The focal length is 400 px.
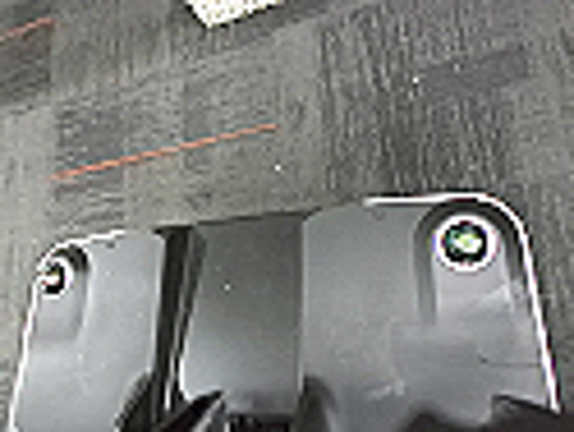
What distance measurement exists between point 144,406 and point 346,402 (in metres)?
0.246

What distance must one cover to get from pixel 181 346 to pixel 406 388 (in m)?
0.287

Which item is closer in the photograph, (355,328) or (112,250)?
(355,328)

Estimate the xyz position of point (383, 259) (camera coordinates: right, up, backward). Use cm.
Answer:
(10.2, -4.6, -42.1)

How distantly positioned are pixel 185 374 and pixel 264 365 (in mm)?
109

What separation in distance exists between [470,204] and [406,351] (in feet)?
0.525

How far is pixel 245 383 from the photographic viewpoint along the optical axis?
1.543 ft

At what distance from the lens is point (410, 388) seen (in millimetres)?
377

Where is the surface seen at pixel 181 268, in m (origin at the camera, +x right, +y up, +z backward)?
(-0.143, -0.072, -0.547)

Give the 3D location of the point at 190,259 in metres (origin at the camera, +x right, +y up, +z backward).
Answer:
(-0.133, -0.061, -0.558)

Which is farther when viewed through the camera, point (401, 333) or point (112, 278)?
point (112, 278)

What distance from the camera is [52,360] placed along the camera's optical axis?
0.552 m

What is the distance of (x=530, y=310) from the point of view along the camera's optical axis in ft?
1.170

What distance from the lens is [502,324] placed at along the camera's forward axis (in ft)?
1.185

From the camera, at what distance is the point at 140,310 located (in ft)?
1.712

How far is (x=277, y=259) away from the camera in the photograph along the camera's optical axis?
0.510 m

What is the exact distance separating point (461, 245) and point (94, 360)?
472 millimetres

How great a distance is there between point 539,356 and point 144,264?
1.509 ft

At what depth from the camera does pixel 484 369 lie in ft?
1.174

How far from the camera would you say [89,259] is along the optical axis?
579 millimetres

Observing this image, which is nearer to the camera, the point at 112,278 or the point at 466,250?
the point at 466,250
